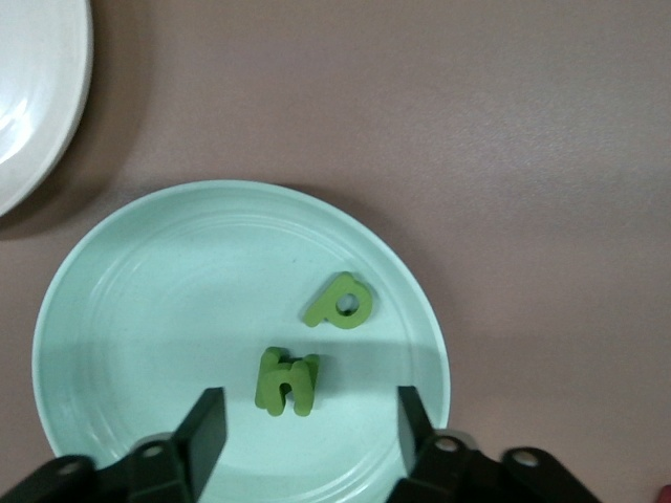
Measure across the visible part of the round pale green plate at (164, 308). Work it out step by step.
Actual size ≈ 19.0 cm
Edge pixels: (35, 342), (442, 342)
Size in the image = 442 - 35 = 407 px
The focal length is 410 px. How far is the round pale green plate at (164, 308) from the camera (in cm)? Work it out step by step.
Depth = focal length * actual size / size in the image = 410 * 19.0 / 407 = 19.1 cm
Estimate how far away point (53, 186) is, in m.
0.21
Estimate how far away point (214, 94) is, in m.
0.20
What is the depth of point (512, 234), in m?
0.20
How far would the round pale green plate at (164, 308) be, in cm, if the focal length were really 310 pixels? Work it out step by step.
Depth = focal length * actual size / size in the image = 310 * 19.0 / 407 = 14.5 cm
